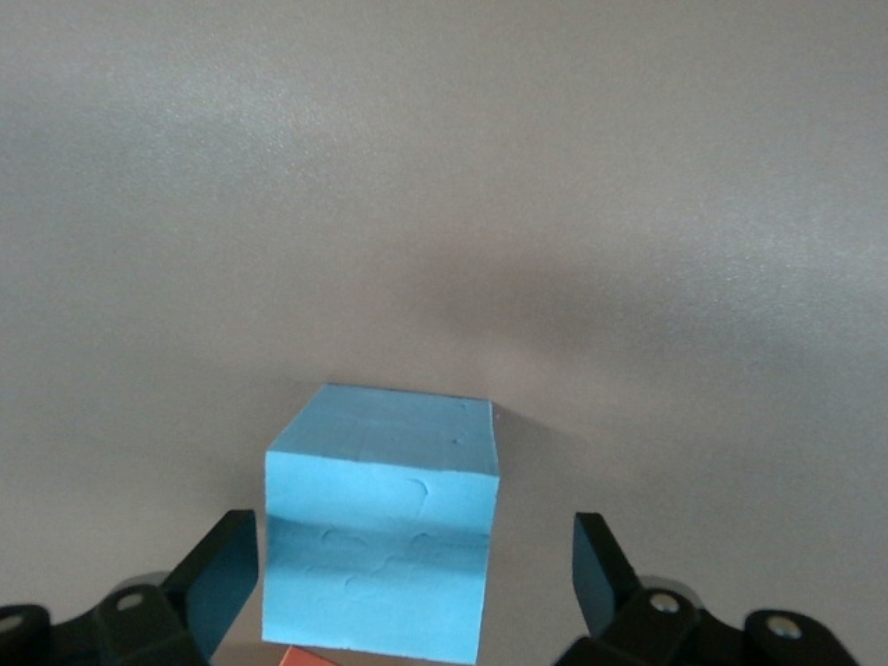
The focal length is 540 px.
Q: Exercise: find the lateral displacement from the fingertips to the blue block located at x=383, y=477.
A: Left: 0.006 m
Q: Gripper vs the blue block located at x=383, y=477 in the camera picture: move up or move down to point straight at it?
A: Up
